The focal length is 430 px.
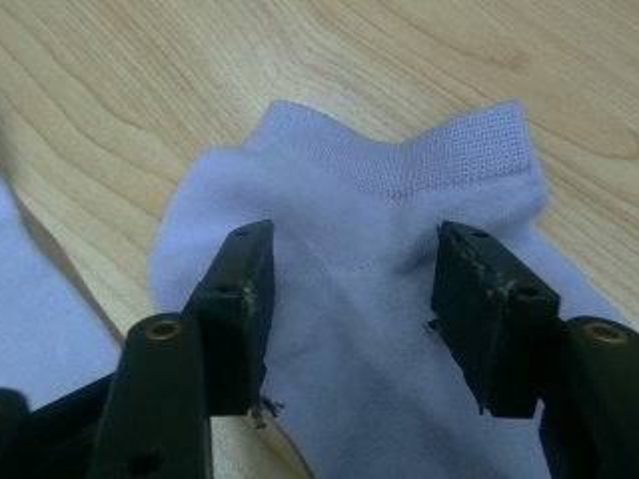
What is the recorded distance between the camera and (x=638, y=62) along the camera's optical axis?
132 millimetres

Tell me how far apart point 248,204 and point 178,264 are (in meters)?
0.02

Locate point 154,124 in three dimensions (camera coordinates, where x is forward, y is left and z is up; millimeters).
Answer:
(124, 47, 33)

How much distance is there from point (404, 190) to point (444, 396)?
46 millimetres

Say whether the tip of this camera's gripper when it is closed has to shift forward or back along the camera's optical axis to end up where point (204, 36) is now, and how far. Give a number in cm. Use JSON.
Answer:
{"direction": "forward", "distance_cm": 2.0}

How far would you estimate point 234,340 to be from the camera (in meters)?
0.07

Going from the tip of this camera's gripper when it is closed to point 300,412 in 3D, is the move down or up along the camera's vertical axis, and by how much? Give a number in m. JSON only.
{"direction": "down", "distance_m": 0.029}

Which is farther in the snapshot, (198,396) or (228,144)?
(228,144)

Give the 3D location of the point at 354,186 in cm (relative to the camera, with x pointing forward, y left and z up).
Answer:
(10.3, -0.8, 1.2)

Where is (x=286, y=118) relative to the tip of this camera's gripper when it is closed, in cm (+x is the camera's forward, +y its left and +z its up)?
(1.0, 1.6, 4.3)

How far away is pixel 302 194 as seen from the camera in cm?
10.1

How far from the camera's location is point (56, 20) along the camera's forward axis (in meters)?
0.13

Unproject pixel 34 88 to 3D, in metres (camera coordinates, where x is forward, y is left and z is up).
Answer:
(0.127, 0.085, 0.045)

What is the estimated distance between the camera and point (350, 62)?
13.0 cm

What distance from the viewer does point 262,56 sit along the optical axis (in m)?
0.13

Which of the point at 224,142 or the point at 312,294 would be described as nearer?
the point at 312,294

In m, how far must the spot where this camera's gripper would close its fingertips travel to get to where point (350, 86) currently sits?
0.06

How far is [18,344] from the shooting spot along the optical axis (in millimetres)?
103

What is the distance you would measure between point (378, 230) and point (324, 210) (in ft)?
0.04

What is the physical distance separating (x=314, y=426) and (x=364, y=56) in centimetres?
10.4

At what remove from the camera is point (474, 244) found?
83 mm

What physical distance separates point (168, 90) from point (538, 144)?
108 millimetres

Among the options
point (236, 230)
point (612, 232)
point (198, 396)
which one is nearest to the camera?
point (198, 396)

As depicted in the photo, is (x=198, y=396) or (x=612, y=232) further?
(x=612, y=232)

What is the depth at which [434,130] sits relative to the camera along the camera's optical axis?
0.10 m

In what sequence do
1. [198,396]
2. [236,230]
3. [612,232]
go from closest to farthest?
[198,396] < [236,230] < [612,232]

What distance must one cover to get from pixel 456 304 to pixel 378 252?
0.02 meters
